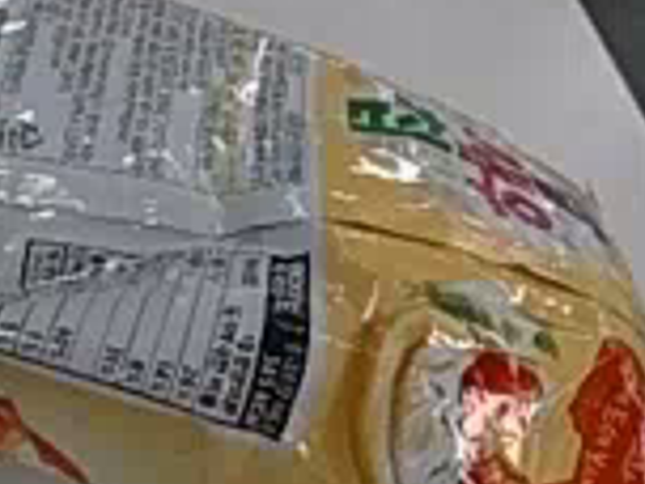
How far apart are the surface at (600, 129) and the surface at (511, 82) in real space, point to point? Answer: A straight line from the surface at (600, 129) to the surface at (511, 82) would be 0.065 m long.
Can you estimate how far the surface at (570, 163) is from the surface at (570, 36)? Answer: The distance from the surface at (570, 36) to the surface at (570, 163) is 0.155 m.
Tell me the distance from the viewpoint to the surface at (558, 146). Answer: The camera sees the surface at (558, 146) at a depth of 0.533 m.
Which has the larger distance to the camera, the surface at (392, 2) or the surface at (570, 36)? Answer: Ranking the surface at (392, 2) and the surface at (570, 36) by depth, the farther comes out as the surface at (570, 36).
